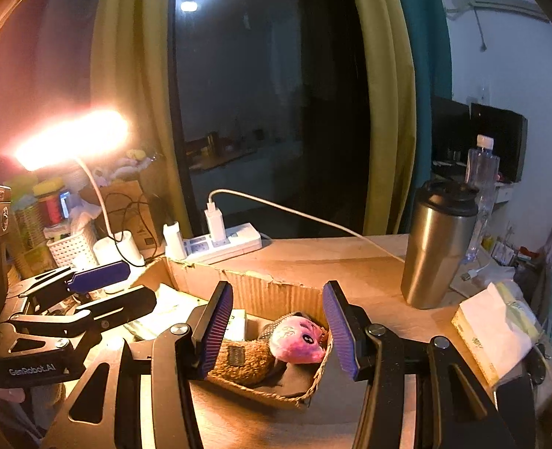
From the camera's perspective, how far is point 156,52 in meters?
0.350

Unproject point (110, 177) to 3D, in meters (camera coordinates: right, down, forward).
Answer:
(-0.364, -0.104, 0.396)

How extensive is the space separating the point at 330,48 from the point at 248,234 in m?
0.731

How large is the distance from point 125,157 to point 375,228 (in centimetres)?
87.2

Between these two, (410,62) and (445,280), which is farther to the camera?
(410,62)

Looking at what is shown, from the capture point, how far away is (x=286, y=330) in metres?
0.190

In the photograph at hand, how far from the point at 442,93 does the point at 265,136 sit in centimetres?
112.5

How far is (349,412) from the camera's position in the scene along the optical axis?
15.7cm

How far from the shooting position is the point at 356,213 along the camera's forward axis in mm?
917

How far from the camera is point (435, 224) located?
202mm

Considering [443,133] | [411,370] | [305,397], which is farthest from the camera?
[443,133]

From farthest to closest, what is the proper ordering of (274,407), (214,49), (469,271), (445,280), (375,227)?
(375,227), (214,49), (469,271), (445,280), (274,407)

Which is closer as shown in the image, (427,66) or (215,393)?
(215,393)

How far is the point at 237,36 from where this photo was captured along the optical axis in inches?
22.00

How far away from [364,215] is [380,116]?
1.370ft

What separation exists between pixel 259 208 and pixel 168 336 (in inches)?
28.37

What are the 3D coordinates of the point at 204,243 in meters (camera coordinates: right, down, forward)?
(-0.139, 0.036, 0.423)

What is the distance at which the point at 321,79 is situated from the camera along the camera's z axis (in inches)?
26.79

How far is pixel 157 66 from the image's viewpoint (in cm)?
36.5

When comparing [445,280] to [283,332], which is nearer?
[283,332]

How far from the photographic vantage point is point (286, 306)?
25.9cm

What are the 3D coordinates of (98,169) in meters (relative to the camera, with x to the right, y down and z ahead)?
(-0.415, -0.128, 0.399)

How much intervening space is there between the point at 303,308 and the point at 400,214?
29.80 inches
